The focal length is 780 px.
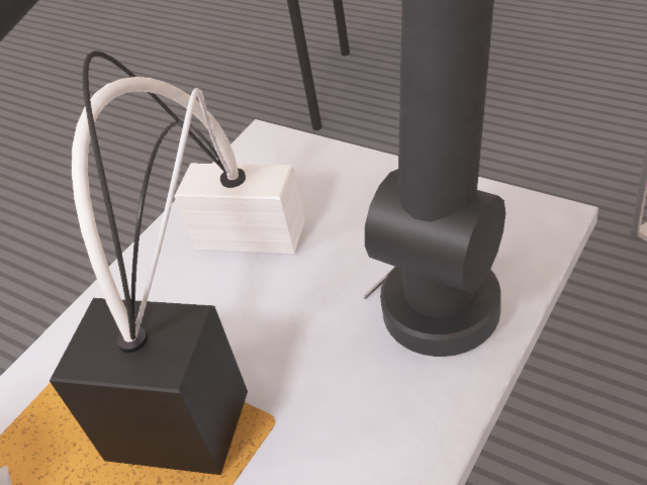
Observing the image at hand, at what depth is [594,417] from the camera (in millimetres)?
1433

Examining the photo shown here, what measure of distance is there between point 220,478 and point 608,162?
148.6cm

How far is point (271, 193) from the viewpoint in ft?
2.85

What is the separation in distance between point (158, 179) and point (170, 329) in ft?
4.95

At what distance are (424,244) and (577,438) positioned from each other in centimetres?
87.2

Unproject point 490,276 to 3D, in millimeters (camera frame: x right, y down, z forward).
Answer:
(175, 35, 813)

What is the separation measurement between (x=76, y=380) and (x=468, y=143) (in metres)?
0.39

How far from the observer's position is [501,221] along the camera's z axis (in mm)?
747

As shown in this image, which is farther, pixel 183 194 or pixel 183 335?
pixel 183 194

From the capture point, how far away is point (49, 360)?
871 mm

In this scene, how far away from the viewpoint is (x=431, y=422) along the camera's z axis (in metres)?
0.74

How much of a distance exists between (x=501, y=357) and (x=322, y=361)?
18.3 cm

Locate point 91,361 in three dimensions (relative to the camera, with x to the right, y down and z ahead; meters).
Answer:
(-0.200, 0.102, 0.673)

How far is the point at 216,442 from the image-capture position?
718mm

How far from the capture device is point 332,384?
31.09 inches

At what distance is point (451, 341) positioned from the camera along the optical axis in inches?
30.32

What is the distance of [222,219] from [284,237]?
0.07 meters

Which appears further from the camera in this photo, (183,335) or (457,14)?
(183,335)

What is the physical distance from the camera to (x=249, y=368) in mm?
820

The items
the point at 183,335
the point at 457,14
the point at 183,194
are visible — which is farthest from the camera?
the point at 183,194

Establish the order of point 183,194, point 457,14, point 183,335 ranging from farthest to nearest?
point 183,194 → point 183,335 → point 457,14

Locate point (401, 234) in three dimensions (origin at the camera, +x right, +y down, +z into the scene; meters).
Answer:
(0.072, -0.007, 0.715)
